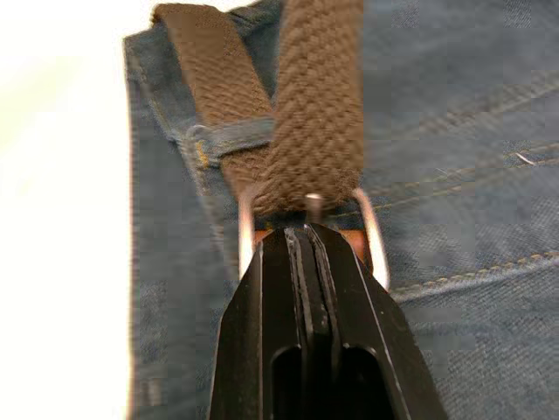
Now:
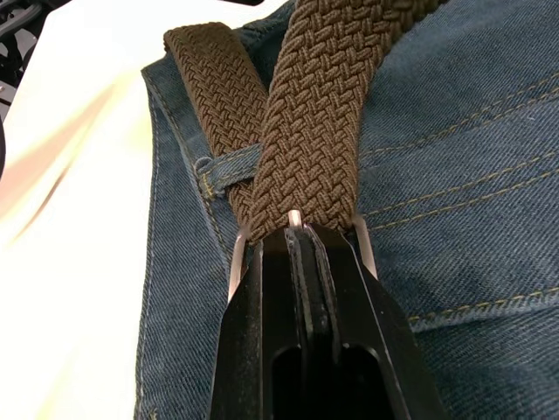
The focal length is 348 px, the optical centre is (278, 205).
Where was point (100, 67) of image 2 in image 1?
[68, 22]
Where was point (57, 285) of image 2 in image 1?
[32, 245]
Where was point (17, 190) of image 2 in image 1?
out of view
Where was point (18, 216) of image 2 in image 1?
out of view
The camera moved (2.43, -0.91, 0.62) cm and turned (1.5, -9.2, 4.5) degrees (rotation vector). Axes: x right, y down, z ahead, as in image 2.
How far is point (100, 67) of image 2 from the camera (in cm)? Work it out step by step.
In image 1: (68, 22)
Lens distortion: small
With the camera's turn undone = (68, 22) rotated by (-1.5, 9.2, -4.5) degrees = (128, 61)
Disparity in x = 128 − 100 = 28 px
Pixels from centre = 128 − 278 = -150 px
Depth = (focal length × move right − pixels from centre × move ahead) ÷ disparity = (348 × 2.43 − (-150) × 0.62) ÷ 28 = (845.64 − (-93)) ÷ 28 = 938.64 ÷ 28 = 33.5 cm
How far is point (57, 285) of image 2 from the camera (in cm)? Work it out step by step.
In image 1: (32, 245)
Lens distortion: small
With the camera's turn undone = (32, 245) rotated by (-1.5, 9.2, -4.5) degrees = (111, 266)
Disparity in x = 111 − 57 = 54 px
Pixels from centre = 111 − 278 = -167 px
Depth = (focal length × move right − pixels from centre × move ahead) ÷ disparity = (348 × 2.43 − (-167) × 0.62) ÷ 54 = (845.64 − (-103.54)) ÷ 54 = 949.18 ÷ 54 = 17.6 cm
